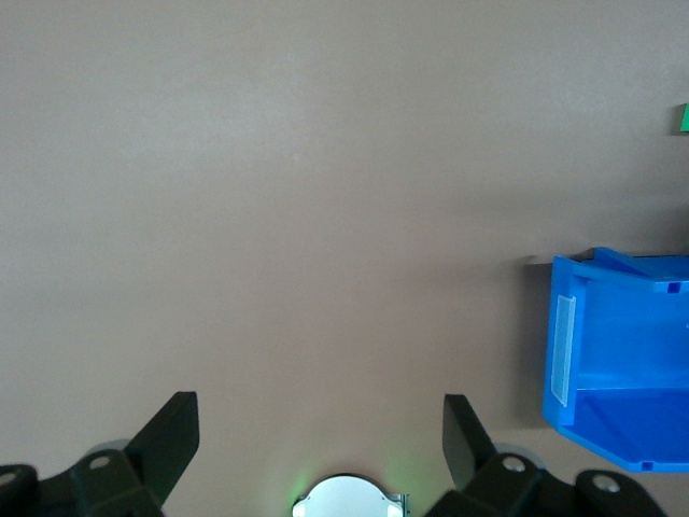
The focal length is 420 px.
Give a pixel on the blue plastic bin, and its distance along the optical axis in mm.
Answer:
(635, 430), 554 mm

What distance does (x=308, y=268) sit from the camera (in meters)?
0.614

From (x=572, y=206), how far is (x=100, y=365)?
76.4 cm

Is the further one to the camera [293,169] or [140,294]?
[140,294]

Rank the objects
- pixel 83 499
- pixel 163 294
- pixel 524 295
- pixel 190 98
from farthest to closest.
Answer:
1. pixel 163 294
2. pixel 524 295
3. pixel 190 98
4. pixel 83 499

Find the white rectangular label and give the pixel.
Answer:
(563, 348)

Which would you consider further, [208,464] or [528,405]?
[208,464]

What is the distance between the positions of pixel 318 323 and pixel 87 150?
0.417 metres

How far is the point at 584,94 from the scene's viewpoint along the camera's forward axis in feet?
1.732

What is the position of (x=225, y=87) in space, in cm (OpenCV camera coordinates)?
(-16.4, -23.5, 55.8)

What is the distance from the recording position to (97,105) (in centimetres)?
57.6

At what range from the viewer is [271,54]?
543 mm

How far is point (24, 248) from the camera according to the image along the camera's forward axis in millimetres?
640

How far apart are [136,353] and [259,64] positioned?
0.484m

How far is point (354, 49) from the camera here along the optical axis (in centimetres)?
53.4

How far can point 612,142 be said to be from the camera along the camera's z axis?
1.772 ft

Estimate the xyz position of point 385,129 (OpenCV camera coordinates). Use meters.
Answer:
(0.051, -0.178, 0.557)

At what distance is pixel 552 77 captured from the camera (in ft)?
1.724

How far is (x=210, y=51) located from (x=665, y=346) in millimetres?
763
